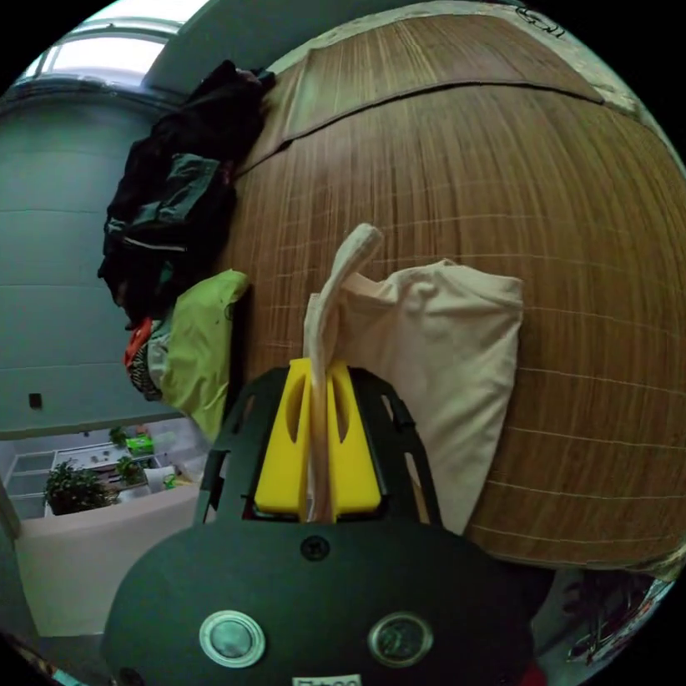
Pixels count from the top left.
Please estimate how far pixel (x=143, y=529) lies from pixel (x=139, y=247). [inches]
86.6 in
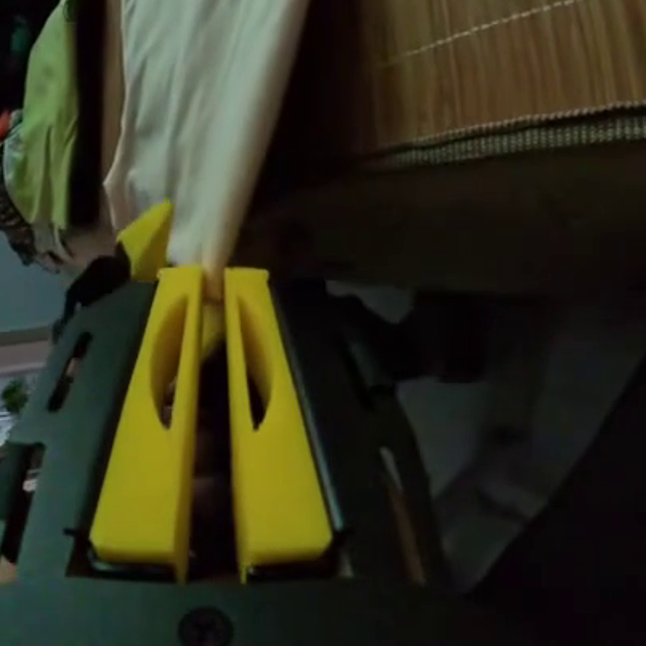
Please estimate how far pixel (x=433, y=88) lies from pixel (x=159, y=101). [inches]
9.6 in
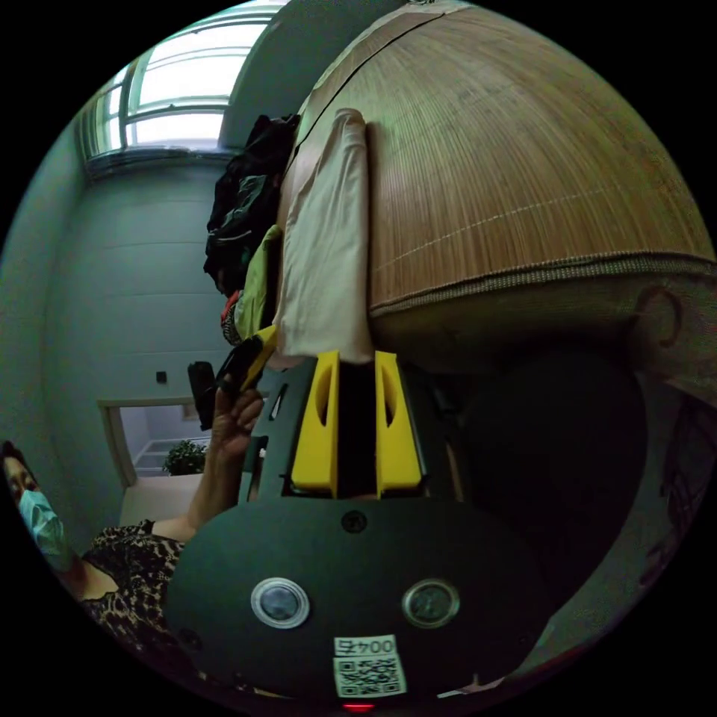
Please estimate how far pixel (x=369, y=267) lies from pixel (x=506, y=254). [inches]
5.3 in
